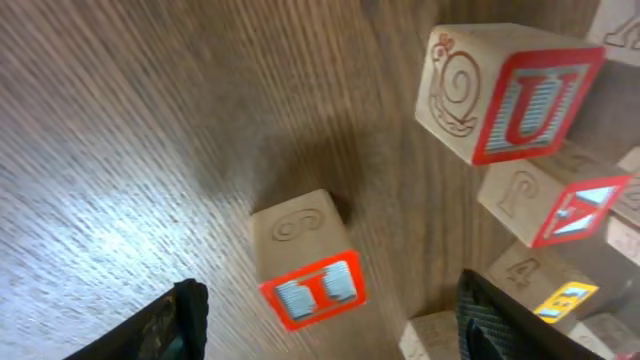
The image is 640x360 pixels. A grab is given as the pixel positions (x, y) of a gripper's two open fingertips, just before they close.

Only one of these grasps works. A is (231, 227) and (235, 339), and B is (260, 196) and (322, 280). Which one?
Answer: B

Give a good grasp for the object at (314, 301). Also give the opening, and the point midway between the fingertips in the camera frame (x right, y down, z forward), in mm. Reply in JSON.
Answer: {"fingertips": [[238, 264], [365, 217]], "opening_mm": 49, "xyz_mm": [-6, 22, 119]}

